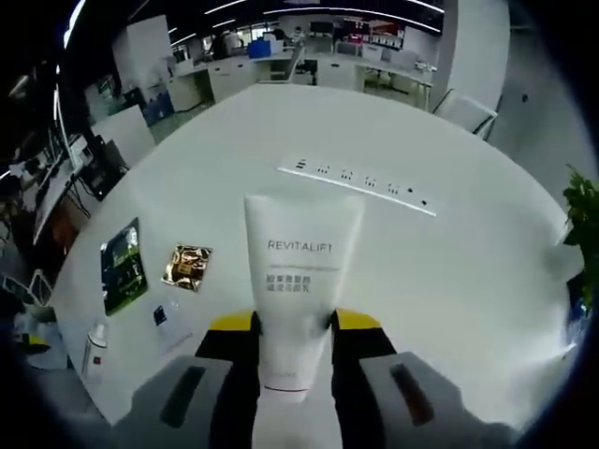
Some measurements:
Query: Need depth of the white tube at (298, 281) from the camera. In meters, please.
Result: Relative to the camera, the white tube at (298, 281) sits at a depth of 0.091 m.
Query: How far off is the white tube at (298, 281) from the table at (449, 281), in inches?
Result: Taking depth into account, the table at (449, 281) and the white tube at (298, 281) are 9.6 in apart.
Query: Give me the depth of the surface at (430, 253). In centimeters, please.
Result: The z-distance from the camera to the surface at (430, 253) is 23.0 cm.
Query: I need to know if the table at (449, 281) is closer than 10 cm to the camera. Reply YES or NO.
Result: NO
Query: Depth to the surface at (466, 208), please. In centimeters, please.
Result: Relative to the camera, the surface at (466, 208) sits at a depth of 27.7 cm.
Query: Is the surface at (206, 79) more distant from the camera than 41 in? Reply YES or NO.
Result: YES
